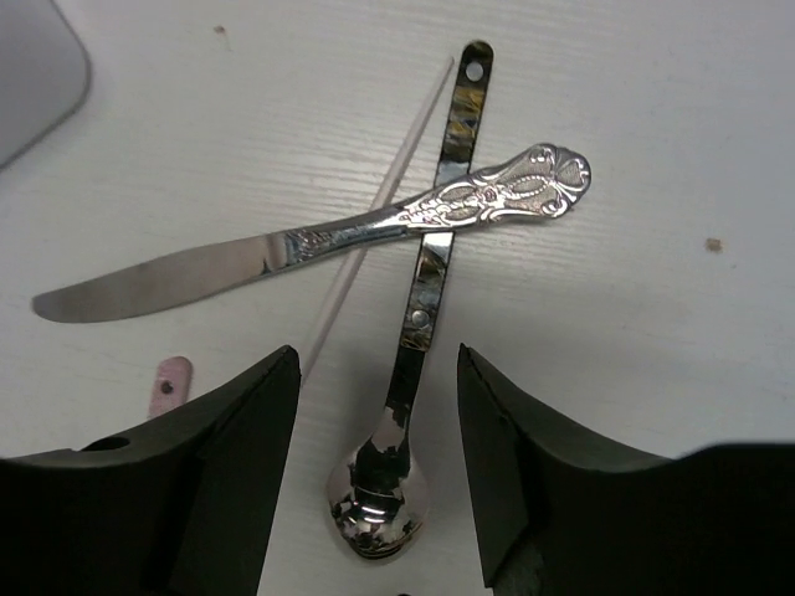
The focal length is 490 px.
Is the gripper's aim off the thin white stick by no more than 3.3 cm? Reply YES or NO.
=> YES
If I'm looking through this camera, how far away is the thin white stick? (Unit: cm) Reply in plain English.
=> Looks like 19.3 cm.
